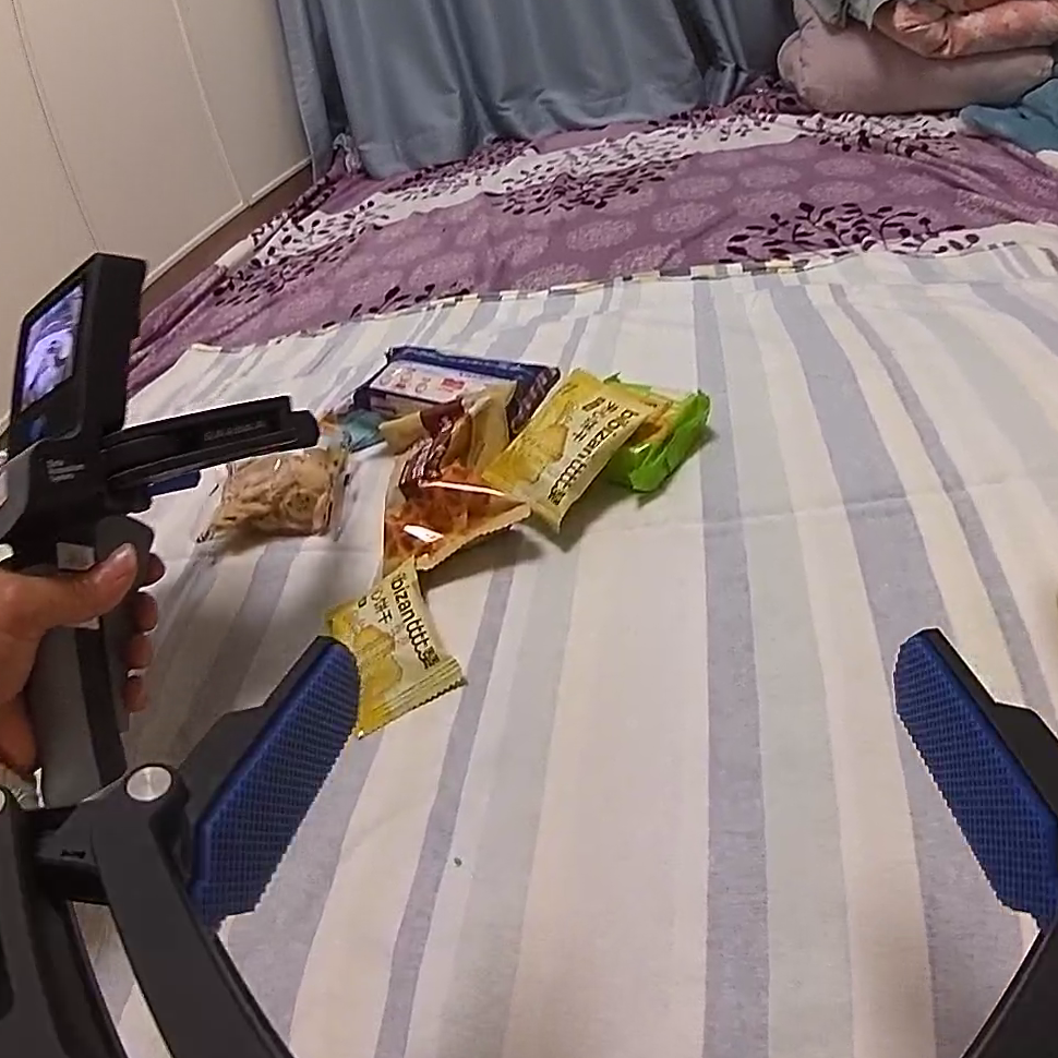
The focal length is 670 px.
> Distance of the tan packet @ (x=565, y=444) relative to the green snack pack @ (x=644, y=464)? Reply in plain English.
Somewhere around 0.038 m.
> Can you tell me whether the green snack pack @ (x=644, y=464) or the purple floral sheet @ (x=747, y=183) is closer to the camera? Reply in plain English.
Closer: the green snack pack
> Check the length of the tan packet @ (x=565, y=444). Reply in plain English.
0.073 m end to end.
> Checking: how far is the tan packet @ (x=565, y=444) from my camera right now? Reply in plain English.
Roughly 0.313 m from the viewpoint.
